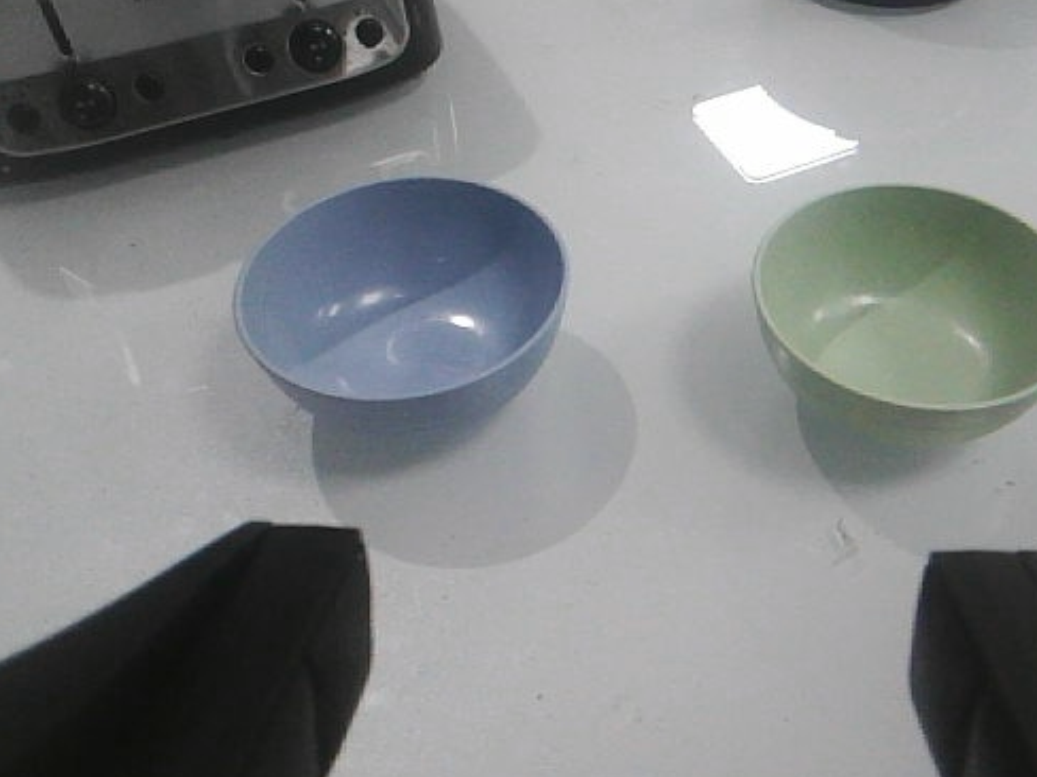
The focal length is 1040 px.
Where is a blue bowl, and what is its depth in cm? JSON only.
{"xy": [411, 294], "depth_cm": 48.9}
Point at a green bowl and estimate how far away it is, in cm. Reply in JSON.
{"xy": [921, 315], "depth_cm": 48.9}
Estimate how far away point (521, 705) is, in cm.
36.7
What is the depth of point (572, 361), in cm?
47.7
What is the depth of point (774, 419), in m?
0.453
